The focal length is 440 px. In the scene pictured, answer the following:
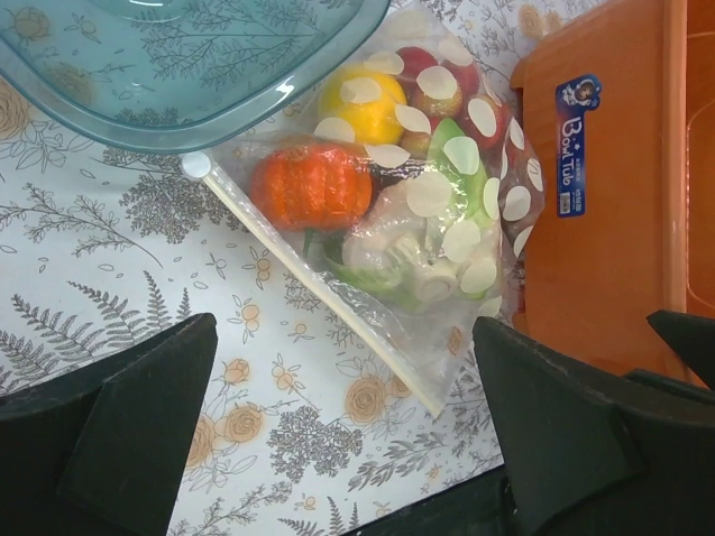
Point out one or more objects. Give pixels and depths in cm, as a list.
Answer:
- orange pumpkin [311, 185]: 26.5 cm
- yellow lemon [359, 103]: 28.8 cm

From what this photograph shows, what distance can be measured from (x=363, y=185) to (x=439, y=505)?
0.320 metres

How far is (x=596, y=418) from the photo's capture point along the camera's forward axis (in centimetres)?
7.8

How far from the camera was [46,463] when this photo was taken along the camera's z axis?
66mm

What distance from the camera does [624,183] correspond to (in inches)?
13.61

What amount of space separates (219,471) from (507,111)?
0.345 metres

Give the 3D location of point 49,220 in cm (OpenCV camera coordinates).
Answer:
(-18.6, -2.9, 26.0)

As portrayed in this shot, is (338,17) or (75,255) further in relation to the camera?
(338,17)

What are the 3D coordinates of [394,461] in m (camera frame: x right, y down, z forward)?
(0.033, 0.173, 0.391)

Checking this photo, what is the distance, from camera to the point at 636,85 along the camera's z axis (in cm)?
33.6

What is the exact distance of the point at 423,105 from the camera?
11.72 inches

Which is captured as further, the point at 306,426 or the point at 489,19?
the point at 489,19

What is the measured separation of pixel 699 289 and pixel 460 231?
410 millimetres

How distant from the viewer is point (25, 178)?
25.3cm

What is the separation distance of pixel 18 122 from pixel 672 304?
0.440 m

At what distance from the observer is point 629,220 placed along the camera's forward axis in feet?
1.125

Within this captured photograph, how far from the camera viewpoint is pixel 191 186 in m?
0.301

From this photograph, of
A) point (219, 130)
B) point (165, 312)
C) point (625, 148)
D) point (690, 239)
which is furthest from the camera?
point (690, 239)
